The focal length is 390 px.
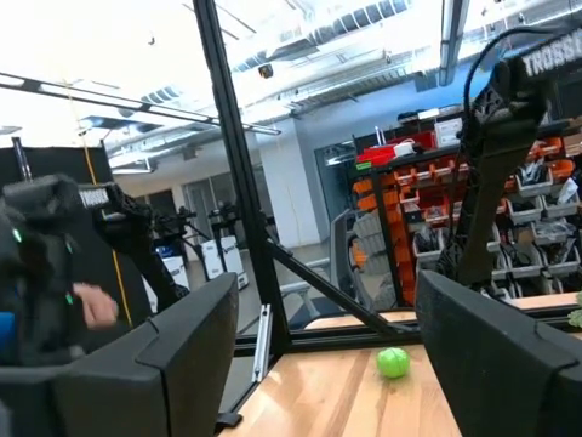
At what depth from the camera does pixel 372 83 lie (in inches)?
192.55

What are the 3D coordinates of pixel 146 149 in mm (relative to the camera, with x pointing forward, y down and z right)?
(4984, -871, -1845)

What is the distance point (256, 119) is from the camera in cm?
522.7

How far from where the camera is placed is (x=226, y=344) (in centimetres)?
9.0

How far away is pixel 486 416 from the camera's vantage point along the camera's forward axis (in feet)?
0.241

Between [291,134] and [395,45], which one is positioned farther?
[291,134]

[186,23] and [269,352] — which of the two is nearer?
[269,352]

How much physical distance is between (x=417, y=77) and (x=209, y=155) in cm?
280.3

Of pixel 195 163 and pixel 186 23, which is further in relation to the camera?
pixel 195 163

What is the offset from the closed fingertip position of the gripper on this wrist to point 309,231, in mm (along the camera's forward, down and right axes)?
(5097, 149, 237)

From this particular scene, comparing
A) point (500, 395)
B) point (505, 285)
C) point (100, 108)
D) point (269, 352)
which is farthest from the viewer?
point (100, 108)

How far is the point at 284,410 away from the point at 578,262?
1964 millimetres

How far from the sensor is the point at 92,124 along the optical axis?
435.2 centimetres

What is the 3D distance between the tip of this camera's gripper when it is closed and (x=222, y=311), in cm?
3.4

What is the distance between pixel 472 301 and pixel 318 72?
4.950m

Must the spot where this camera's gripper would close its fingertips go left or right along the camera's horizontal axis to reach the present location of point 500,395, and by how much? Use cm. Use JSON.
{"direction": "right", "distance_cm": 2.7}

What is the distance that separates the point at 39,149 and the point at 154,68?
2.074 metres

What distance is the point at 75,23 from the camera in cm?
312.9

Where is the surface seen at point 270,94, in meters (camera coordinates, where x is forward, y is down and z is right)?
(4.954, -1.563, -0.253)

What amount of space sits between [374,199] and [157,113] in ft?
9.995

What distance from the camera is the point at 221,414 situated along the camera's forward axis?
594mm

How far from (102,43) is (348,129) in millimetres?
2949

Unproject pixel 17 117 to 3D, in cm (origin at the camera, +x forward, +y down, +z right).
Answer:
(383.5, -100.1, -270.4)

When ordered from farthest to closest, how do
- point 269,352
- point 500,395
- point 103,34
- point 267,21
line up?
point 267,21 > point 103,34 > point 269,352 > point 500,395

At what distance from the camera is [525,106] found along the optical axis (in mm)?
453

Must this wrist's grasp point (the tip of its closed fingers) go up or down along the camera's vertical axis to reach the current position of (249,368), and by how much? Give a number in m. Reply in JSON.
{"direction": "down", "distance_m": 0.271}

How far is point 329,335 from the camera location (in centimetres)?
79.4
